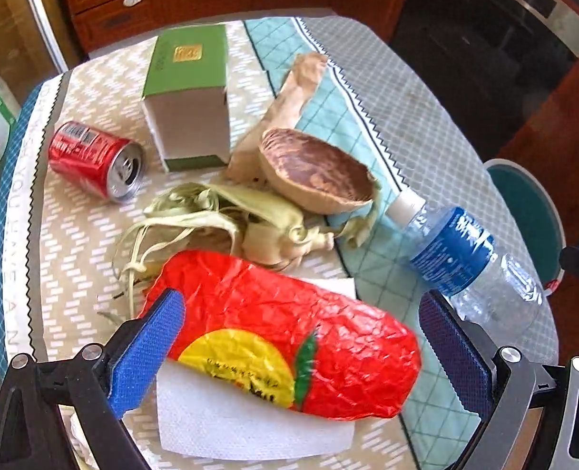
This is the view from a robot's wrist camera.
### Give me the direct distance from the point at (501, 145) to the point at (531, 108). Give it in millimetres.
152 millimeters.

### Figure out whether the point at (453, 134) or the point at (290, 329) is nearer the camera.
The point at (290, 329).

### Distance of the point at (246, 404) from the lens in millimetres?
162 millimeters.

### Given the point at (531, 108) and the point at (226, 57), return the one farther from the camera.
The point at (531, 108).

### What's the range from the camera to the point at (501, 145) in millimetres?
608 millimeters.

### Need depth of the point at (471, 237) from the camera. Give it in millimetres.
182 millimeters.

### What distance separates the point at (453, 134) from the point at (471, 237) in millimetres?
178 millimeters.

